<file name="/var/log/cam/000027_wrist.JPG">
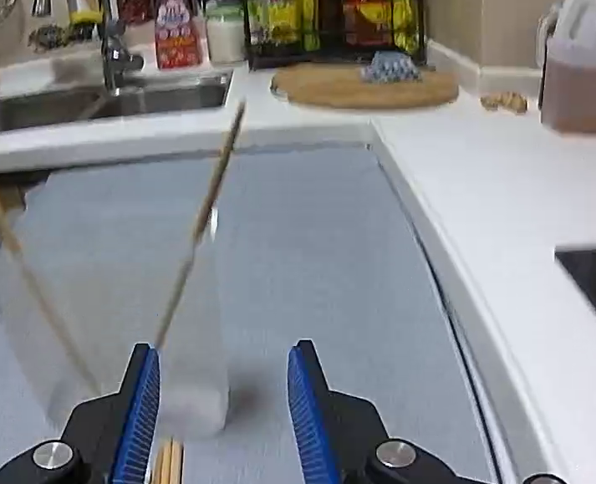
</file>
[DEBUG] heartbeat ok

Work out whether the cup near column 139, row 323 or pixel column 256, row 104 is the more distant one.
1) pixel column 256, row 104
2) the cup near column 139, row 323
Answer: 1) pixel column 256, row 104
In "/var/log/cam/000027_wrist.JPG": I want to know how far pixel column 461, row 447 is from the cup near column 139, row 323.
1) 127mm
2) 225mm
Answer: 2) 225mm
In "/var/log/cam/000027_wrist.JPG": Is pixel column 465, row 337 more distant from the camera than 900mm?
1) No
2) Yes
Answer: 1) No
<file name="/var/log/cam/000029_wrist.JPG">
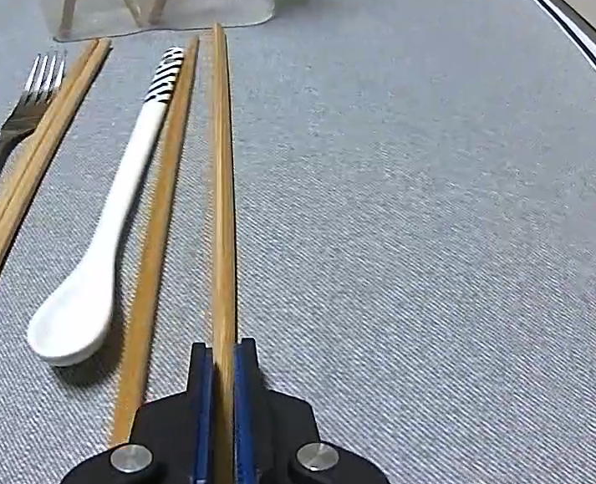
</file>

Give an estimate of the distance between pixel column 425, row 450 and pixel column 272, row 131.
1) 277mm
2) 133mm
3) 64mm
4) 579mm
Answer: 2) 133mm
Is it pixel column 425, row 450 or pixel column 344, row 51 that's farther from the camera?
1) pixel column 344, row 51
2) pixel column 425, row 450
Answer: 1) pixel column 344, row 51
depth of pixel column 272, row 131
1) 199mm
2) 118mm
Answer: 1) 199mm
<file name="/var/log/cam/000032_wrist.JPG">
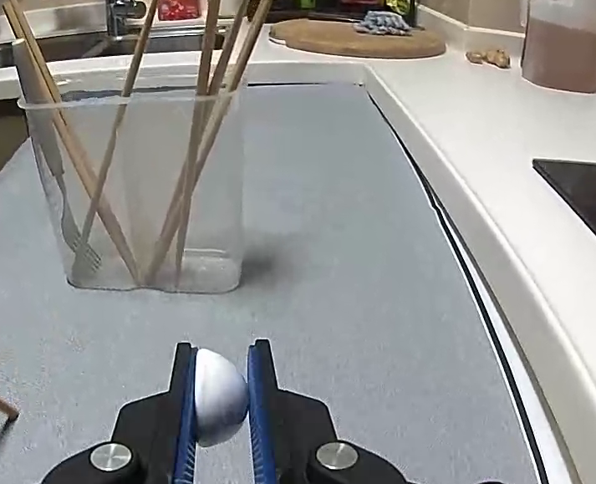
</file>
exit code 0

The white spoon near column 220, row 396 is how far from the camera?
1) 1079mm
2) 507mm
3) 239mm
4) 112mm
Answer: 4) 112mm
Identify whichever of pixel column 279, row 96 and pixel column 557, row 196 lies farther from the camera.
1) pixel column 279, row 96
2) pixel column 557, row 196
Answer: 1) pixel column 279, row 96
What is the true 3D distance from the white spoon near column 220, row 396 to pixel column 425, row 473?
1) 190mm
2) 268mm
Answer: 1) 190mm
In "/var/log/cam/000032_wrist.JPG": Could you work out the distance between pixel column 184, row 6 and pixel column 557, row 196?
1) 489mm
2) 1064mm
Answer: 2) 1064mm
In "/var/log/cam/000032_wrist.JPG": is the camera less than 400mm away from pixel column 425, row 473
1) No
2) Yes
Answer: 2) Yes
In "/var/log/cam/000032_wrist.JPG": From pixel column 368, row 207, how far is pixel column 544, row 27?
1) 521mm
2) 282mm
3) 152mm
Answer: 1) 521mm
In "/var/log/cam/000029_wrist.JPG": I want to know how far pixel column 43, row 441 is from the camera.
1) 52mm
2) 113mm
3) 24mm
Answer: 2) 113mm
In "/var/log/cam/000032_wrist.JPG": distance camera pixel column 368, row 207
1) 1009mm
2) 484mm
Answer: 2) 484mm
